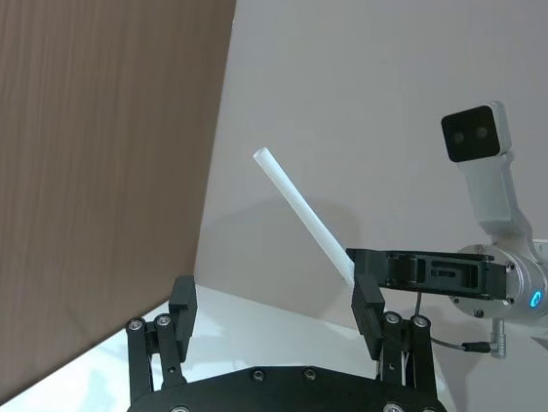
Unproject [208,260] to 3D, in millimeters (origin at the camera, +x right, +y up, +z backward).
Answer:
(-138, -113, -800)

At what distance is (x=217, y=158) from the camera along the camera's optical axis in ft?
2.53

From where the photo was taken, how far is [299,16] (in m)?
0.70

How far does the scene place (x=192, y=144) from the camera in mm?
684

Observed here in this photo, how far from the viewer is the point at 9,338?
381mm

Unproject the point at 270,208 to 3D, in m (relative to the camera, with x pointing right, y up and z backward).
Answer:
(-0.007, -0.005, -0.758)

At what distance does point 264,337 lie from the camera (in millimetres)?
644

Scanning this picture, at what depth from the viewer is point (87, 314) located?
19.51 inches

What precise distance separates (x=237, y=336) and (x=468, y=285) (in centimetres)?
47.5

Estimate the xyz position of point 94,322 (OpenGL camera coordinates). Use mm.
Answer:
(-248, -160, -516)

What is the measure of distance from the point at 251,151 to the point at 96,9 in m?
0.40

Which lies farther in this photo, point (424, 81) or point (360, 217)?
point (360, 217)

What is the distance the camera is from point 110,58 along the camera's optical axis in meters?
0.44

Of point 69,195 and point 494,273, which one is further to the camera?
point 69,195

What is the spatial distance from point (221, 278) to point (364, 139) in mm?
397

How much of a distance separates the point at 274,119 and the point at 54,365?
20.89 inches

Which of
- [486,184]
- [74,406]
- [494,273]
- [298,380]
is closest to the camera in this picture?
[298,380]

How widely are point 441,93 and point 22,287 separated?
2.153ft

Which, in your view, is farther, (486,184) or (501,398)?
(501,398)

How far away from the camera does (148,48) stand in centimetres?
50.1

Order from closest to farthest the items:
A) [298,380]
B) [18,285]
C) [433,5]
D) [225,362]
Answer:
1. [298,380]
2. [18,285]
3. [225,362]
4. [433,5]

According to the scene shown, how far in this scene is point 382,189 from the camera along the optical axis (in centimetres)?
70.1

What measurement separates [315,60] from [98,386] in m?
0.61
